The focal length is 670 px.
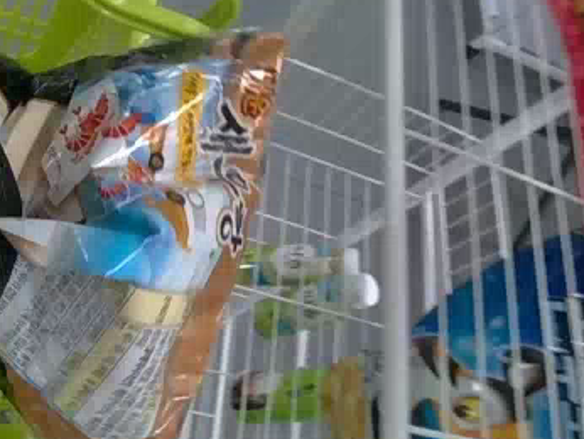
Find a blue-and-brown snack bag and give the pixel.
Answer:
[103,389]

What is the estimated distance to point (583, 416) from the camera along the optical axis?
0.422m

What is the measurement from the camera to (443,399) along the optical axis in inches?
19.19

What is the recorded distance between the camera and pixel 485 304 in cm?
49.8

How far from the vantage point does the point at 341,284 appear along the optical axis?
81.8 centimetres

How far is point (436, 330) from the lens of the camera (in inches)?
21.08

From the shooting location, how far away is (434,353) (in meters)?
0.520
